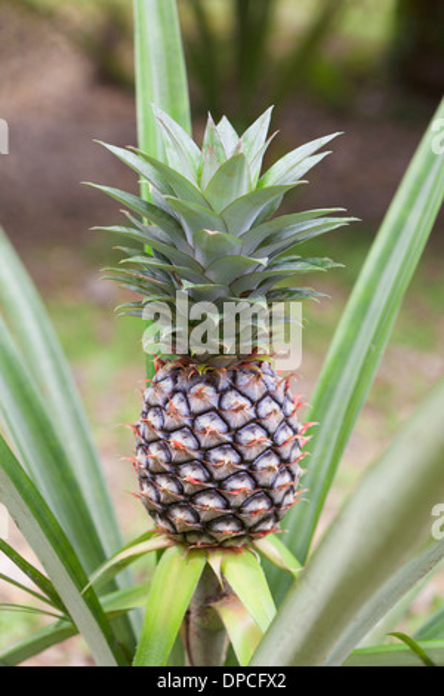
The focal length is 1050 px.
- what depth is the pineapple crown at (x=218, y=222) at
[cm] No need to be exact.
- ~68 centimetres
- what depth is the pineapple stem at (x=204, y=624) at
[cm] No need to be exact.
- ~76 centimetres
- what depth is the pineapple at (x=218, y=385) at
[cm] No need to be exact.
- ~70 centimetres
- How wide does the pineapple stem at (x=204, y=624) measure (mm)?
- ~28 millimetres
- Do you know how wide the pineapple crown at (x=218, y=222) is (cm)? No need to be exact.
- ~18 centimetres
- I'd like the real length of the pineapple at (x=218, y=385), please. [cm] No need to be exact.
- ~29 centimetres
